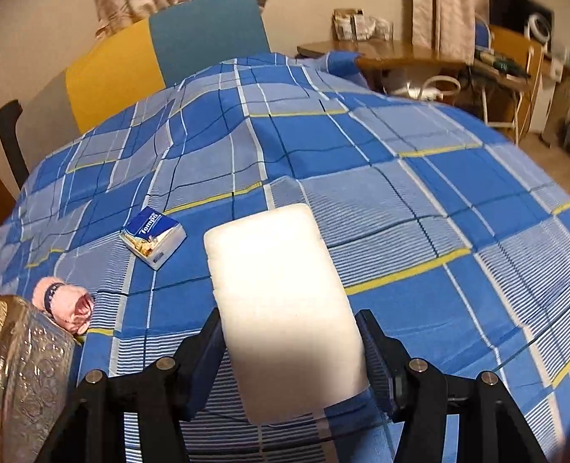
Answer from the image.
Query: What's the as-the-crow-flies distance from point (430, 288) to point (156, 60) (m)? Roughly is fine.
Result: 0.95 m
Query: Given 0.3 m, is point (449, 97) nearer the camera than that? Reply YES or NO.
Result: NO
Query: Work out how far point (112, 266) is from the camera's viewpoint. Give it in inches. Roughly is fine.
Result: 10 in
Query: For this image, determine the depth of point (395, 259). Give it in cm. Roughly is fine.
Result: 21 cm
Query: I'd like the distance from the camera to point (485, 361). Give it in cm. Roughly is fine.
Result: 13 cm
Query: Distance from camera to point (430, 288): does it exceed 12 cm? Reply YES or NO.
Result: YES
